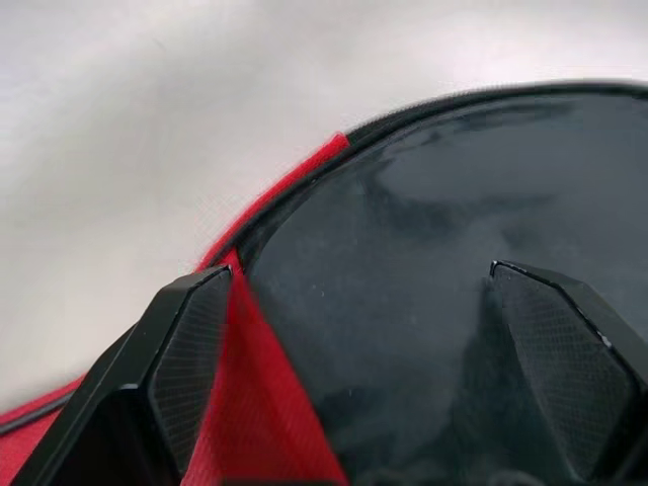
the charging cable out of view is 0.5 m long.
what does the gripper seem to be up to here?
reaching for a red and black item
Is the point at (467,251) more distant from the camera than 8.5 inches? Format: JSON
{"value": false}
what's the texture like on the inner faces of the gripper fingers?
they have a fine, grid-like bumpy texture.
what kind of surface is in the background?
it's a plain, pale whitish-grey surface.
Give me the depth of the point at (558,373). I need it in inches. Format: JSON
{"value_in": 3.0}
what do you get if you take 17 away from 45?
45 minus 17 is 28.
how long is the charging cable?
0.5 m
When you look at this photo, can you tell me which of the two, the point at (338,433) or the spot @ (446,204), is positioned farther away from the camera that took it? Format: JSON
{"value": "spot @ (446,204)"}
